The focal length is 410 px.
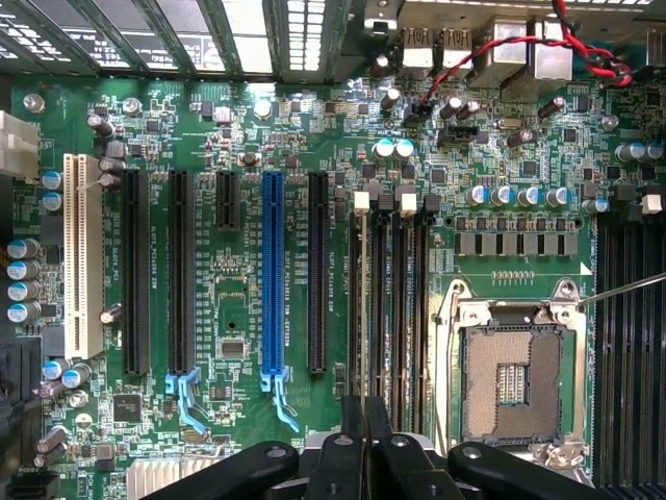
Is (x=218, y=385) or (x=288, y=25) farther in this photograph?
(x=218, y=385)

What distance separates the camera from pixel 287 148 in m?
0.192

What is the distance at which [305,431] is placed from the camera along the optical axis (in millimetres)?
195

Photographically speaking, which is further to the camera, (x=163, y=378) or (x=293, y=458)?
(x=163, y=378)

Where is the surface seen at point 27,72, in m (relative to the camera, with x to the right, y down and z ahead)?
(-0.135, -0.081, 0.179)

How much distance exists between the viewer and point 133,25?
0.490 feet

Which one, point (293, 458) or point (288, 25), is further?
point (288, 25)

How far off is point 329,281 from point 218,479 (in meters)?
0.120

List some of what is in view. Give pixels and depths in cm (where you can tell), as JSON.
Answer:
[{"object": "open processor socket", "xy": [513, 375], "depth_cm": 20.1}, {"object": "white end clips", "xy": [361, 199], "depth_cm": 17.6}, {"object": "ram", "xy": [362, 411]}, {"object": "green motherboard", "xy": [239, 313], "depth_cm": 19.2}]

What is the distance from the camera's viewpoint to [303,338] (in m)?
0.194

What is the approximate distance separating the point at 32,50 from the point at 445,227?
191mm

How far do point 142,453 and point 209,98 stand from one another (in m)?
0.168

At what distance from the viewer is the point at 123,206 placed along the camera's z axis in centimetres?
18.0

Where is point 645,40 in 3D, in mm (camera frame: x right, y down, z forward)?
(139, -95, 180)

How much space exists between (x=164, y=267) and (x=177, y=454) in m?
0.088

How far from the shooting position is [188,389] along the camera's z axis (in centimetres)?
18.2

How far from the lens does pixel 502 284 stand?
201 mm

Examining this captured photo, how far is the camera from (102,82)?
0.184 metres
